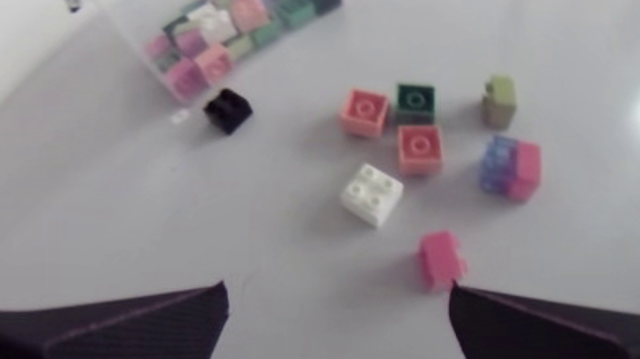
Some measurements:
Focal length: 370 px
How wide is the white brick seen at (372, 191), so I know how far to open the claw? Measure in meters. 0.036m
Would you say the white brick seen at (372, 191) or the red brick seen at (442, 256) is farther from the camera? the white brick
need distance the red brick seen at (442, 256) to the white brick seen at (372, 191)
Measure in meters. 0.067m
